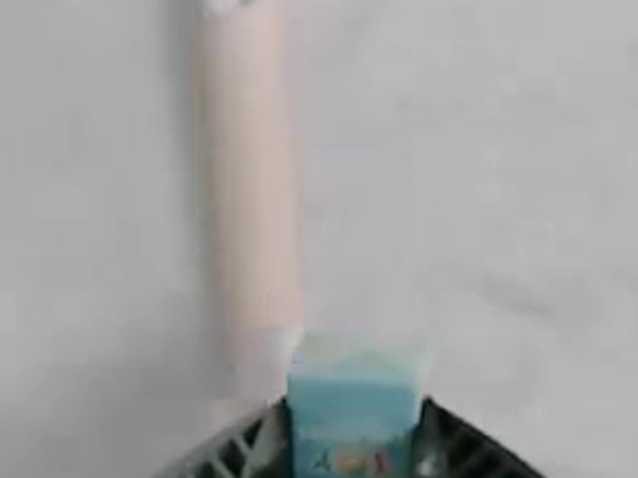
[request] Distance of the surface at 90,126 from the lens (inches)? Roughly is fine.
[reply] That's 7 in.
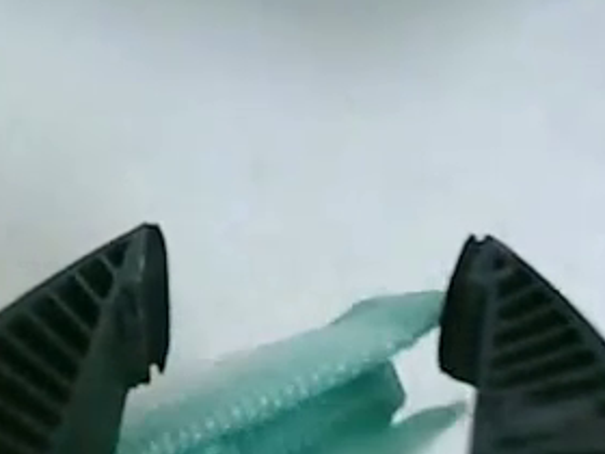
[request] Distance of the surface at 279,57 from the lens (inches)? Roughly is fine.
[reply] That's 13 in.
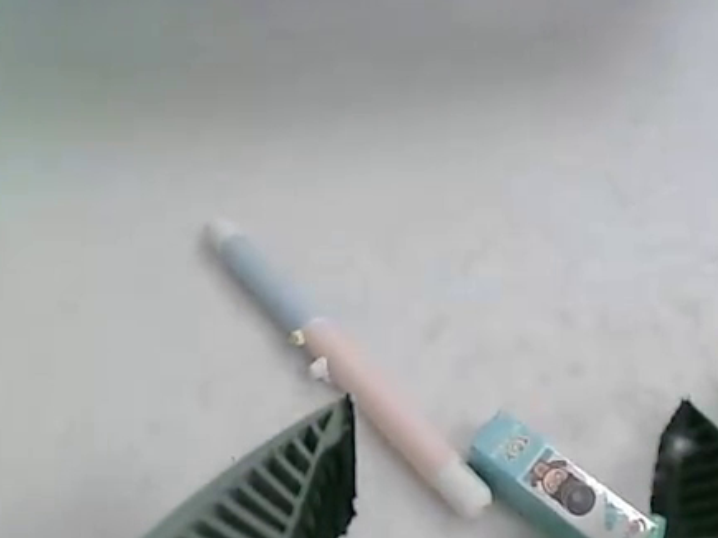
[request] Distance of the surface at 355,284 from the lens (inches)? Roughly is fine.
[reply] That's 10 in.
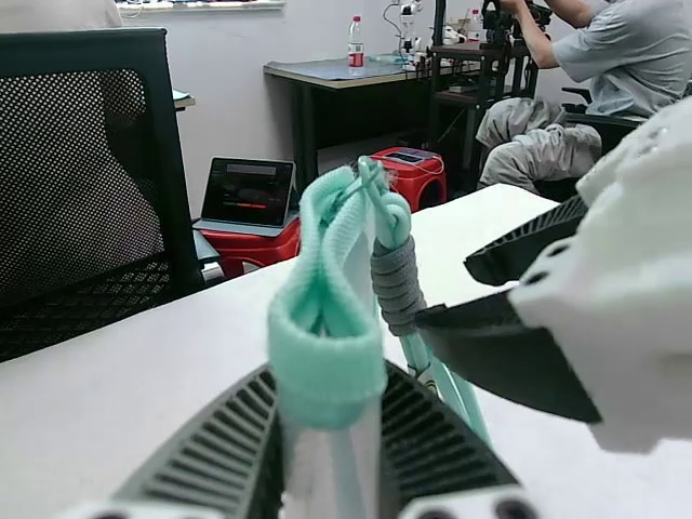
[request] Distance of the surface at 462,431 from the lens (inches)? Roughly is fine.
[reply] That's 4 in.
